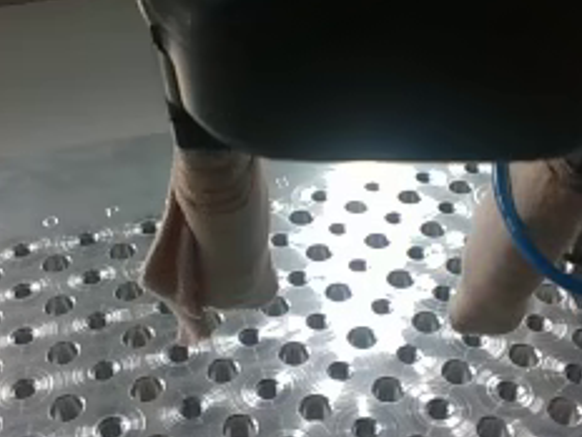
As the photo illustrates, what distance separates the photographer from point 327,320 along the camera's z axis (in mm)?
220

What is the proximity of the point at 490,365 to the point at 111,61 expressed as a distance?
75.11 inches

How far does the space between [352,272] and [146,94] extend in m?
1.677

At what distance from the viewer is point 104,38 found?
209.4 cm

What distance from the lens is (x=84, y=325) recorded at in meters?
0.221

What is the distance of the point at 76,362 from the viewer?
0.685ft

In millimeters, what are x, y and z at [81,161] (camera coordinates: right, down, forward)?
(-78, -21, 291)

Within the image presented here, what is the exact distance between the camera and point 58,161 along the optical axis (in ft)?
0.956

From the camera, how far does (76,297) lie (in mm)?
230

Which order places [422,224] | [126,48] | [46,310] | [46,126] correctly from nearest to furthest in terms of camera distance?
[46,310] < [422,224] < [46,126] < [126,48]

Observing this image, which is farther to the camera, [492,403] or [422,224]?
[422,224]

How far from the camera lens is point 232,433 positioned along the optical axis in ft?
0.621

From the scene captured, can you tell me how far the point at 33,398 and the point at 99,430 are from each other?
22mm

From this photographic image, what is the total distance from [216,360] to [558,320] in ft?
0.323

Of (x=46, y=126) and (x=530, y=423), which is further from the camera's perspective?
(x=46, y=126)

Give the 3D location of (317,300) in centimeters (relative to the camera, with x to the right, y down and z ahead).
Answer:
(0.8, 2.4, 22.8)

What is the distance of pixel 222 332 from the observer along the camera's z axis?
0.713ft

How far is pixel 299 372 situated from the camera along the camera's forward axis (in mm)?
204

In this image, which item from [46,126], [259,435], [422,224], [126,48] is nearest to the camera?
[259,435]

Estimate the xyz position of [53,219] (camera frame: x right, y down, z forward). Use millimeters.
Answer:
(-80, 1, 262)

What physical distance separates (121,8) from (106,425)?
222.0 centimetres

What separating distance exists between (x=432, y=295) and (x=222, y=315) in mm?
63

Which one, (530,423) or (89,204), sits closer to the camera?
(530,423)
